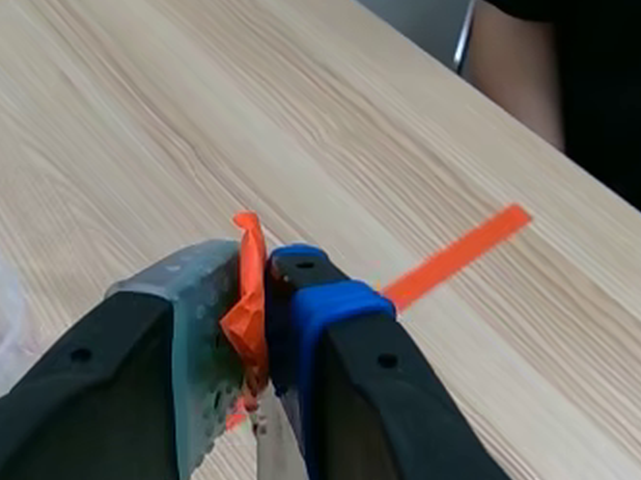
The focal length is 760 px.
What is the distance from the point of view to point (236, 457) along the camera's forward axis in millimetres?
449

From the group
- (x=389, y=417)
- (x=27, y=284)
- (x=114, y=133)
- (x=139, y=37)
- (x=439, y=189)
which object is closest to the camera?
(x=389, y=417)

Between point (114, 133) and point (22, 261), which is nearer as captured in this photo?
point (22, 261)

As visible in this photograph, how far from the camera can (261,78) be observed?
0.646 metres

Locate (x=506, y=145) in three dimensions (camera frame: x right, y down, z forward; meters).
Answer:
(0.145, -0.074, 0.590)

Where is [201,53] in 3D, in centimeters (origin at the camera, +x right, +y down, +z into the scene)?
(-10.4, -16.4, 66.7)

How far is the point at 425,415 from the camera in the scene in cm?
7.9

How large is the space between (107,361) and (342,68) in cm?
58.6

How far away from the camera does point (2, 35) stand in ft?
2.257

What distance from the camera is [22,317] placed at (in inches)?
16.20

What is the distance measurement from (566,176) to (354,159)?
16.2cm

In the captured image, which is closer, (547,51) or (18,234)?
(18,234)

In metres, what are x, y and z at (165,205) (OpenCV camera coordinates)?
(-0.116, -0.026, 0.566)

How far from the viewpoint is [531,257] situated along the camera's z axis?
20.76 inches

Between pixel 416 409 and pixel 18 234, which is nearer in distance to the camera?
pixel 416 409

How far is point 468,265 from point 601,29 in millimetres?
245

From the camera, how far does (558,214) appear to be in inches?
21.61

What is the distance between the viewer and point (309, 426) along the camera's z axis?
0.106 m

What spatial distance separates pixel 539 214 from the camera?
0.549 meters

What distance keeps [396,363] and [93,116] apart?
58.1 centimetres

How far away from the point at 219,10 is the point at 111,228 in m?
0.258

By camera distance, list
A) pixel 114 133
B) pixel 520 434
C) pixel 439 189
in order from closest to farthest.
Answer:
pixel 520 434
pixel 439 189
pixel 114 133

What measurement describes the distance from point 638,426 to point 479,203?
192mm
